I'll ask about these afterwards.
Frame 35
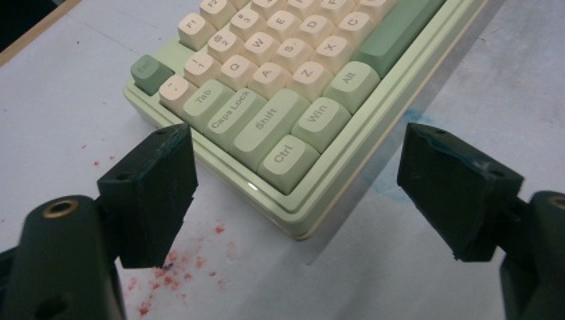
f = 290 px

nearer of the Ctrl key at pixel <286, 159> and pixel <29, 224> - Pixel <29, 224>
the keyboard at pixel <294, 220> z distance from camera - 11.6 cm
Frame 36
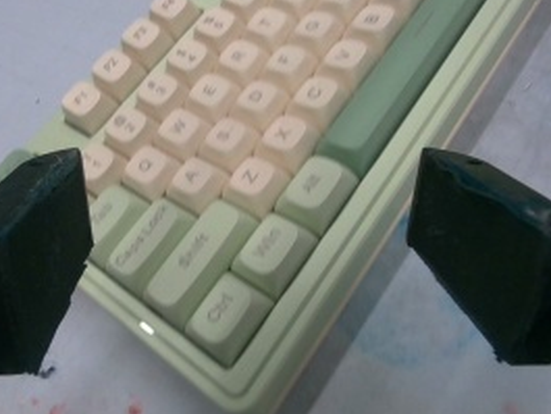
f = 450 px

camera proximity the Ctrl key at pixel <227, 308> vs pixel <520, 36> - The Ctrl key at pixel <227, 308>
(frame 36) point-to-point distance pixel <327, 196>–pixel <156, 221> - 5.6 cm
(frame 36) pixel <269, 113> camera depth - 16.0 cm
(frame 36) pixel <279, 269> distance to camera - 13.1 cm
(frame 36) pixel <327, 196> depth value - 13.8 cm
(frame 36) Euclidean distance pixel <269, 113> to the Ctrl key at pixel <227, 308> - 7.1 cm
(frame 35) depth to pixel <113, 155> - 19.2 cm
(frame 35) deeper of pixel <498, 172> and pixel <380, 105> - Pixel <380, 105>
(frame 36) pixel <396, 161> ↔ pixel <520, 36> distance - 8.6 cm
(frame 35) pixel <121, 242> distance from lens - 7.5 cm
